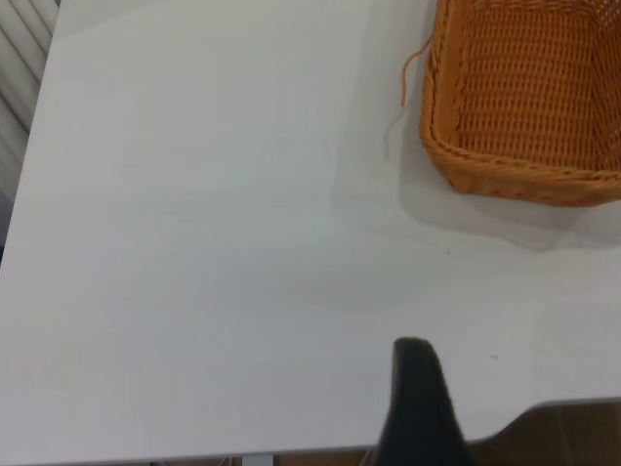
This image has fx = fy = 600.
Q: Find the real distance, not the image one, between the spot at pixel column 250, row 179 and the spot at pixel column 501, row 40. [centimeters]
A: Approx. 29.6 cm.
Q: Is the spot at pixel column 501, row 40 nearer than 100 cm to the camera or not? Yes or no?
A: Yes.
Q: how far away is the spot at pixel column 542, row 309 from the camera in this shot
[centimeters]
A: Approx. 48.7 cm.
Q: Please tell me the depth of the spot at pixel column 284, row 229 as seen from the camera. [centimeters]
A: Approx. 54.1 cm.
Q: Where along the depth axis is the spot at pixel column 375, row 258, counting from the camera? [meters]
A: Approx. 0.521 m.
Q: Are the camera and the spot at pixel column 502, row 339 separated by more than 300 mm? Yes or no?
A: Yes.
